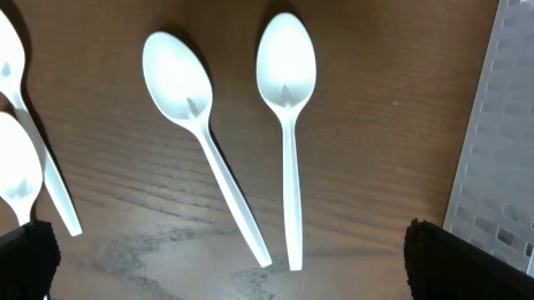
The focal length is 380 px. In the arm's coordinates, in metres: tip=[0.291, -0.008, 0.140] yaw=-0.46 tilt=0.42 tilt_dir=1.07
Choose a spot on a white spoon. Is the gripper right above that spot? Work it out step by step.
White spoon: at (9, 153)
Where the gripper would land: (220, 154)
Error right in the image ~ -0.134 m
Error up in the image ~ 0.000 m
Image right, in the arm's axes = (cos(yaw), sin(yaw)) = (cos(-0.46), sin(-0.46)) = (0.896, -0.444)
Image up, in the arm's axes = (-sin(yaw), cos(yaw)) = (0.444, 0.896)
Move = error right * image right + error up * image up = -0.134 * (0.896, -0.444) + 0.000 * (0.444, 0.896) = (-0.120, 0.059) m
New position = tip + move = (0.291, -0.008) + (-0.120, 0.059) = (0.171, 0.051) m
Distance to move = sqrt((-0.120)**2 + 0.059**2) = 0.134 m
Lined up (within 0.02 m)? 0.134 >= 0.02, so no
